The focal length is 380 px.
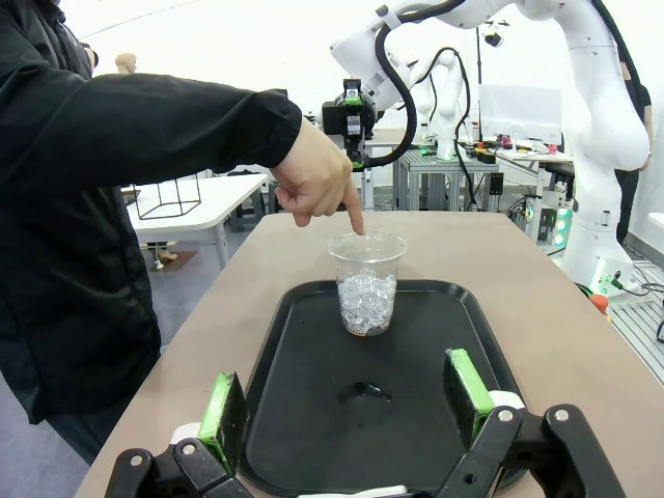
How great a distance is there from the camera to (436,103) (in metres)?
2.210

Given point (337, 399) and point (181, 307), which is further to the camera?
point (181, 307)

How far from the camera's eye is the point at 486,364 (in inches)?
14.96

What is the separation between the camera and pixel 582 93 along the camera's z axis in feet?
1.923

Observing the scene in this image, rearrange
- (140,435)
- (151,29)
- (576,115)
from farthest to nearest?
(151,29) → (576,115) → (140,435)

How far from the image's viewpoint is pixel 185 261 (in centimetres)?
289.1

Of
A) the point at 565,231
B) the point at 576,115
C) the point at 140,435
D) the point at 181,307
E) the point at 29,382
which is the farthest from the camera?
the point at 565,231

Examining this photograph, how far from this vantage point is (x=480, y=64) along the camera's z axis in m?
2.361

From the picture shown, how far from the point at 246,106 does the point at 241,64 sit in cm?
350.3

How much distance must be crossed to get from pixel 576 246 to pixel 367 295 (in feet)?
1.903

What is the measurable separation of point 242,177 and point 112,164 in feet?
3.385

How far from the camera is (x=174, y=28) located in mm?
3063

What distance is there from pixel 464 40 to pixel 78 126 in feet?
9.631

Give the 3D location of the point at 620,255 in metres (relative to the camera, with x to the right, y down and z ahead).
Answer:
(0.641, 0.002, 0.663)

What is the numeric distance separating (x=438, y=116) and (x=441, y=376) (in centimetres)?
220.5

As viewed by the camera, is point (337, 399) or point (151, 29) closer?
point (337, 399)

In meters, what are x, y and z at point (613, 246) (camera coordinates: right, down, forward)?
(0.604, -0.018, 0.649)

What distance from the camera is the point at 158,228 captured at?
861mm

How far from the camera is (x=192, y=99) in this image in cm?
29.2

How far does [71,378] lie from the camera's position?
0.372m

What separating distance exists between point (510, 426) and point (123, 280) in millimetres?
493

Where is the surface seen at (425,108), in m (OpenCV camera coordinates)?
(0.623, -0.979, 2.333)

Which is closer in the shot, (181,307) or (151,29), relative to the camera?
(181,307)
